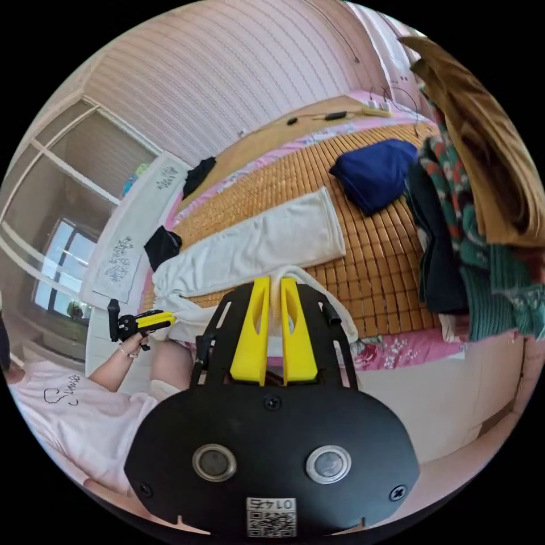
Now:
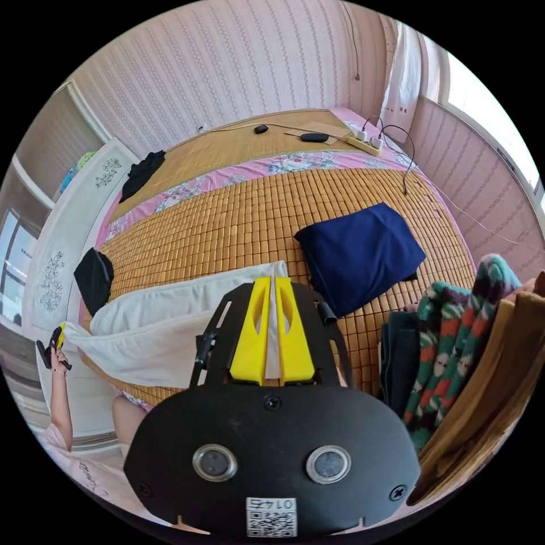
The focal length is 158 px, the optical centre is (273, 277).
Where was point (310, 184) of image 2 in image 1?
[337, 144]
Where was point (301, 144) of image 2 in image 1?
[326, 123]
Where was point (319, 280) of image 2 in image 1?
[350, 187]
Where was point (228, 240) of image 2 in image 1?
[279, 189]
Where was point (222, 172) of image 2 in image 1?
[268, 155]
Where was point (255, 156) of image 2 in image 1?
[291, 139]
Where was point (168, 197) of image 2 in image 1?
[226, 182]
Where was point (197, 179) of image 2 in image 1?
[248, 165]
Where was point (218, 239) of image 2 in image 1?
[271, 191]
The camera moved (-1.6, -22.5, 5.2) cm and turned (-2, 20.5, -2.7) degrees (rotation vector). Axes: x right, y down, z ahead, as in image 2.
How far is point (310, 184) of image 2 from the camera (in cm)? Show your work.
In image 1: (337, 144)
Lens distortion: too large to triangulate
Depth ≈ 43.9 cm
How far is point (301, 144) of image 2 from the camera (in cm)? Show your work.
In image 1: (326, 123)
Lens distortion: too large to triangulate
Depth ≈ 54.0 cm
